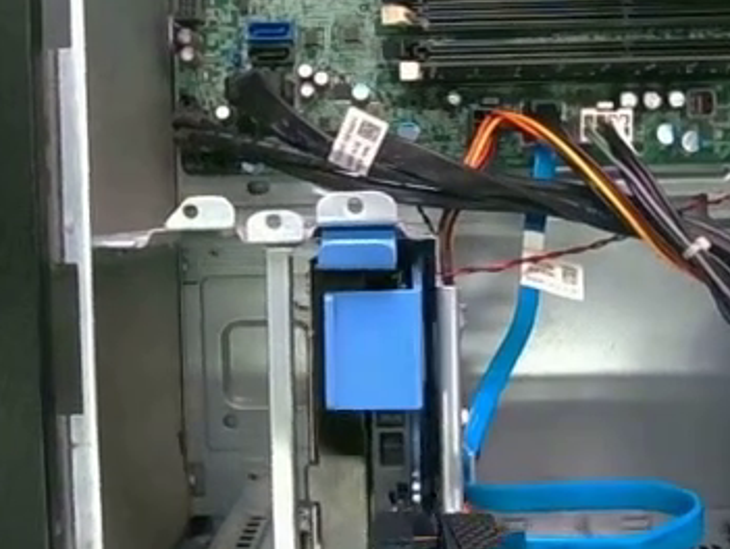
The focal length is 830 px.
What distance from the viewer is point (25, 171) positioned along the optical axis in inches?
6.53

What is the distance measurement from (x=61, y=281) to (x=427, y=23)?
18.4 cm

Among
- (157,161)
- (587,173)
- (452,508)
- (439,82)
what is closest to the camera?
(452,508)

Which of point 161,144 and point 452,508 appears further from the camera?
point 161,144

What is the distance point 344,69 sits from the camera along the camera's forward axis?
0.316 m

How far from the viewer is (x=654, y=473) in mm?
342

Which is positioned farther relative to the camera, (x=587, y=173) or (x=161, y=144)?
(x=161, y=144)

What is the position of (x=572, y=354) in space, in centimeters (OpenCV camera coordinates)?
(8.6, 3.3, 34.0)

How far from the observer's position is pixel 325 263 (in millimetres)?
177

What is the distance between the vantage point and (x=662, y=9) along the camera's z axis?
30.3 cm

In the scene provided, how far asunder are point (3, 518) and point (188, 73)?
7.65 inches

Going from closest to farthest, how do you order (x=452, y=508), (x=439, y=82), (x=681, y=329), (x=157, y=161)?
(x=452, y=508)
(x=157, y=161)
(x=439, y=82)
(x=681, y=329)

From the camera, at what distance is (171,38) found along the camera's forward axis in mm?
304

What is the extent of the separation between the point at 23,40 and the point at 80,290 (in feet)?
0.171

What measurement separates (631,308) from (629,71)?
9.7 cm

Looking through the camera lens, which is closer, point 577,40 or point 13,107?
point 13,107

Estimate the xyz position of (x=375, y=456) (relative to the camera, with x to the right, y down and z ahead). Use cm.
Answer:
(0.2, 4.1, 19.0)

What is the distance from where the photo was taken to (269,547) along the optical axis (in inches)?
11.53

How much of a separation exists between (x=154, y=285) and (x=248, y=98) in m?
0.078

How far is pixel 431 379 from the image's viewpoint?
194 mm

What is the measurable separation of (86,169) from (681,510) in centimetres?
16.3

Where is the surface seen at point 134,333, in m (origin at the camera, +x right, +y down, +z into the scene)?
(-0.075, 0.019, 0.272)

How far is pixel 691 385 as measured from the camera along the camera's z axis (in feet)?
1.110
